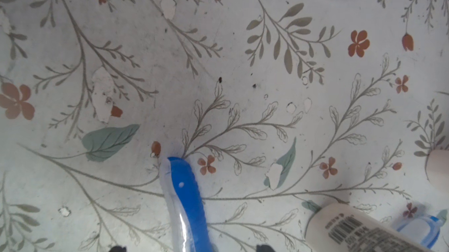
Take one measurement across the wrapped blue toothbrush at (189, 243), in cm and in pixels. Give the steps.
Actual size ≈ 2.4 cm
Edges: (174, 248), (209, 237)
Size in the image = √((209 - 174)² + (248 - 237)²) = 37 px
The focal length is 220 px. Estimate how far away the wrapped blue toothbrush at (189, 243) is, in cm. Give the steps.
Distance = focal length × actual size / size in the image = 220 × 2.4 / 37 = 14.3 cm
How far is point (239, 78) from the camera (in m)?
0.13
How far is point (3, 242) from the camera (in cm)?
12.4
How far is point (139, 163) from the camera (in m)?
0.13
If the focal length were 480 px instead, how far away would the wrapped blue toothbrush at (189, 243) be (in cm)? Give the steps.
Distance = focal length × actual size / size in the image = 480 × 2.4 / 37 = 31.1 cm
